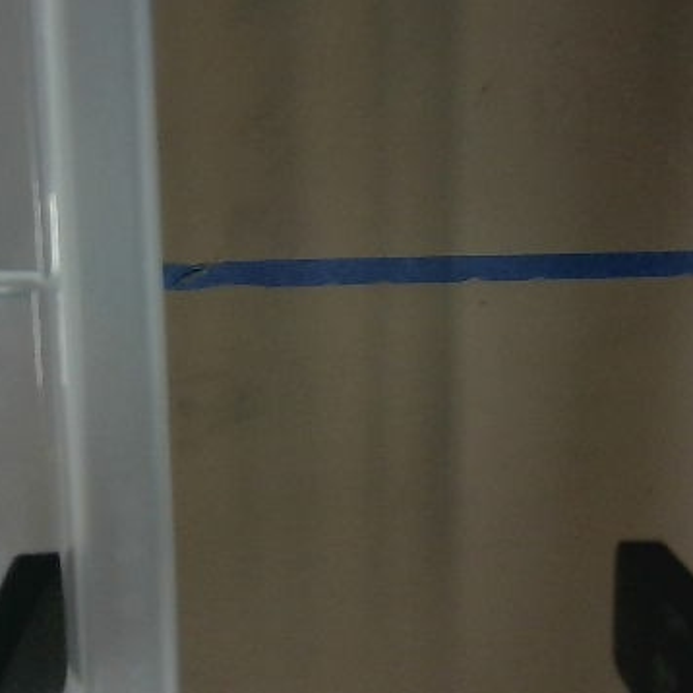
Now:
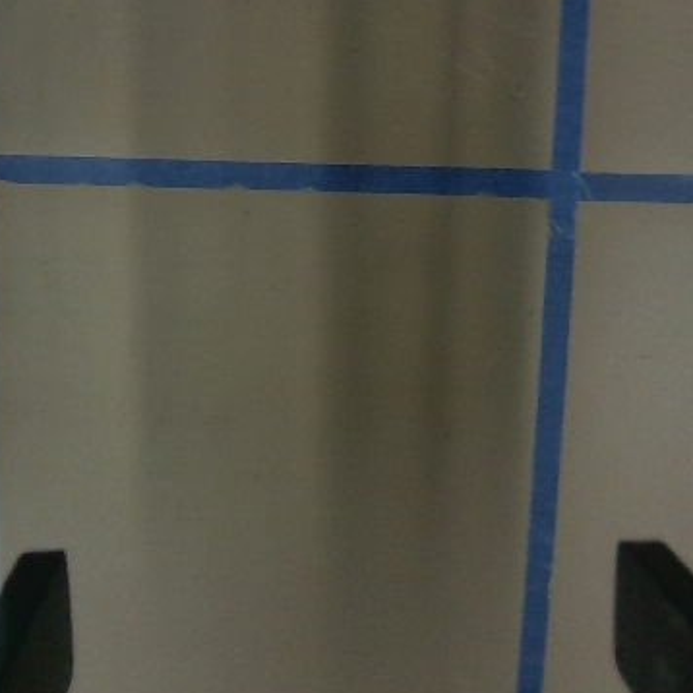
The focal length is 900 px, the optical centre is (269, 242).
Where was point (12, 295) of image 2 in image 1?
[262, 395]
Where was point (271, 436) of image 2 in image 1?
[501, 507]
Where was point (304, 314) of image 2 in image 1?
[532, 393]
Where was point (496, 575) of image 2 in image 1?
hidden
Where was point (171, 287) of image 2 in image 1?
[412, 377]
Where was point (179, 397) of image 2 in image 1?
[417, 479]
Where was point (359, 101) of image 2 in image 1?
[584, 195]
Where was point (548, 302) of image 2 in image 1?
out of view
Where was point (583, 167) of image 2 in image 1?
out of view
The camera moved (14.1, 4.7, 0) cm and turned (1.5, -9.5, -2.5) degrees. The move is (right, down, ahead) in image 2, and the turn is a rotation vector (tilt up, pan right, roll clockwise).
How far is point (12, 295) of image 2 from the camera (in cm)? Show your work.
Match in image 1: (262, 395)
Lens distortion: small
With the camera's turn undone = (262, 395) rotated by (-1.5, 9.5, 2.5) degrees = (405, 424)
Shift in x = 405 - 12 = 393 px
Pixels from centre = 405 - 269 = 136 px
Depth = (focal length · move right - pixels from centre · move ahead) / shift = (900 · 14.1 - 136 · 0) / 393 = (12690 - 0) / 393 = 12690 / 393 = 32.3 cm
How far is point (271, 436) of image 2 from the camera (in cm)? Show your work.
Match in image 1: (501, 507)
Lens distortion: small
With the camera's turn undone = (501, 507) rotated by (-1.5, 9.5, 2.5) degrees = (658, 563)
Shift in x = 658 - 271 = 387 px
Pixels from centre = 658 - 269 = 389 px
Depth = (focal length · move right - pixels from centre · move ahead) / shift = (900 · 14.1 - 389 · 0) / 387 = (12690 - 0) / 387 = 12690 / 387 = 32.8 cm
